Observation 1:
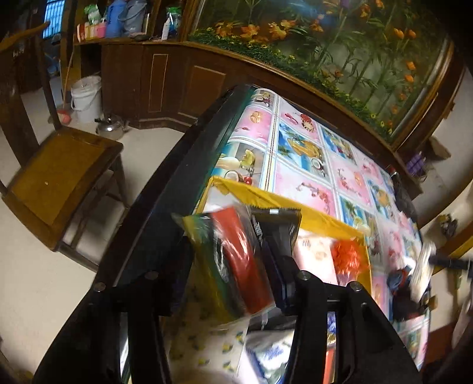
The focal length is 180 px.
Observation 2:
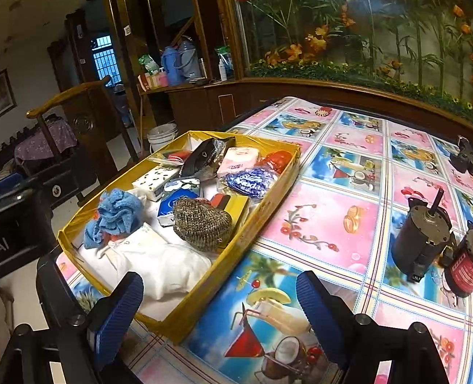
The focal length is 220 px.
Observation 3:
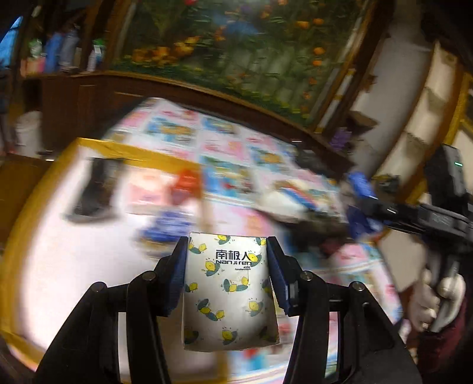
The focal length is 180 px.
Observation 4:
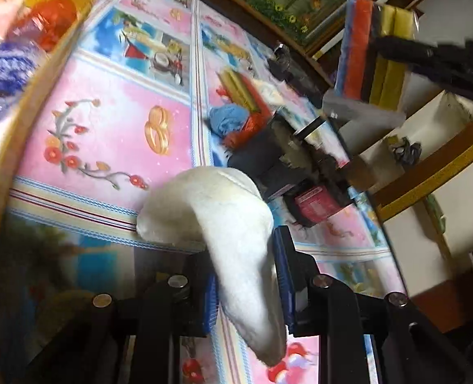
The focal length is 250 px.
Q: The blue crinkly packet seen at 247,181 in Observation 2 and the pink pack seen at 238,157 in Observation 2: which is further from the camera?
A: the pink pack
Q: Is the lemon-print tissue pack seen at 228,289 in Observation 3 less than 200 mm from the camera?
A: yes
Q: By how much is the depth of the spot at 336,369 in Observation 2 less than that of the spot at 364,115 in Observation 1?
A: 853 mm
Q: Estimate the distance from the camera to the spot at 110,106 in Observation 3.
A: 1072 mm
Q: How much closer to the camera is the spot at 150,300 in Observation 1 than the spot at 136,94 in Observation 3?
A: 1012 mm
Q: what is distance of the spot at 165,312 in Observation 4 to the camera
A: 66 mm
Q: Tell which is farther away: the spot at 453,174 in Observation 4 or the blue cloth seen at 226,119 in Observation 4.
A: the spot at 453,174 in Observation 4
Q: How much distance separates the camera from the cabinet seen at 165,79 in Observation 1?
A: 1077 mm
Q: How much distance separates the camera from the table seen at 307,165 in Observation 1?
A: 322 mm
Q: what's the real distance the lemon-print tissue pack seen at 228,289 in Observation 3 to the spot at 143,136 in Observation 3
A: 400 mm
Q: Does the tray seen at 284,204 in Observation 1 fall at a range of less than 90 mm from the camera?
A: no
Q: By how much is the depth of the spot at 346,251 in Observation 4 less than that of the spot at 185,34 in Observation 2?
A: 1322 mm
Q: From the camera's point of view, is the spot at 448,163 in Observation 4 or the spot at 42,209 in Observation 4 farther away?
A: the spot at 448,163 in Observation 4
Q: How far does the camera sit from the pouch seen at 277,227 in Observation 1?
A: 165 mm
